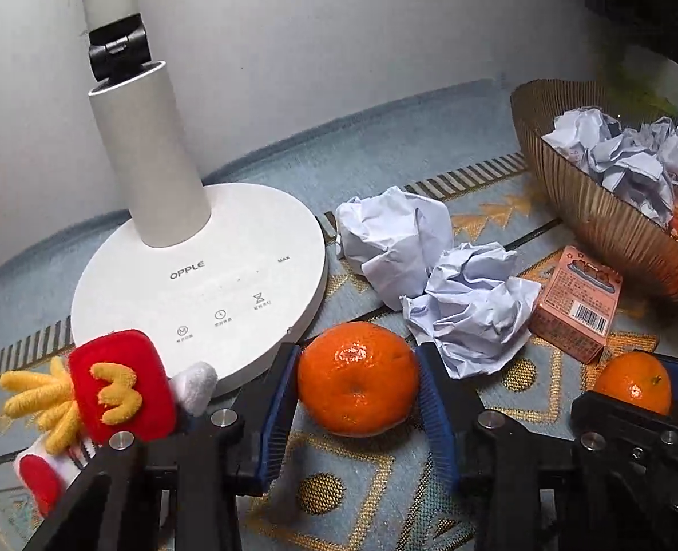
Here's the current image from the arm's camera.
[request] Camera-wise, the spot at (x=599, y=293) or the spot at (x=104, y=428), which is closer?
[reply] the spot at (x=104, y=428)
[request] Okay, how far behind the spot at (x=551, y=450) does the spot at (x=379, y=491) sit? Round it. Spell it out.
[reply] five centimetres
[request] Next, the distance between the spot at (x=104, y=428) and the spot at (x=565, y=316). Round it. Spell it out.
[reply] nineteen centimetres
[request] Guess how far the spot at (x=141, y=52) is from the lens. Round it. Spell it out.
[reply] thirteen centimetres
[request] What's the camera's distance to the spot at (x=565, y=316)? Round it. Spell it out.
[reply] fourteen centimetres
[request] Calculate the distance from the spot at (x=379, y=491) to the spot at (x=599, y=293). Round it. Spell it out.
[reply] fourteen centimetres
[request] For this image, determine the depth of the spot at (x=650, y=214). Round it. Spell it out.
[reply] twelve centimetres
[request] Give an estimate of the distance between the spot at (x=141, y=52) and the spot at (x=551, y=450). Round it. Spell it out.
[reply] twenty-two centimetres
